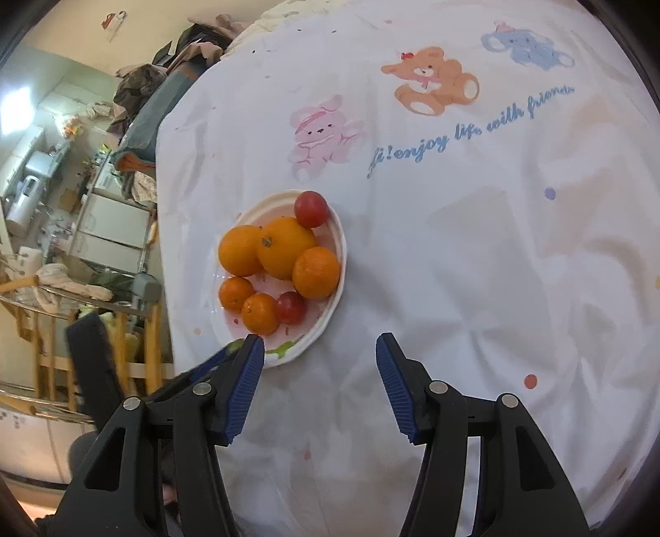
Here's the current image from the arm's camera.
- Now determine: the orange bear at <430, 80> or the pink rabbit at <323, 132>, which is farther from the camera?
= pink rabbit
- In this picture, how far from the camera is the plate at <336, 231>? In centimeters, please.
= 22.6
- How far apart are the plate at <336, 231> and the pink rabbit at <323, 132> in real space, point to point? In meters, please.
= 0.158
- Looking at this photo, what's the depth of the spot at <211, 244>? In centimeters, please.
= 36.1
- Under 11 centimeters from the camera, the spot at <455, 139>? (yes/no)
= No
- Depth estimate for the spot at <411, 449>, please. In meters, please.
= 0.145
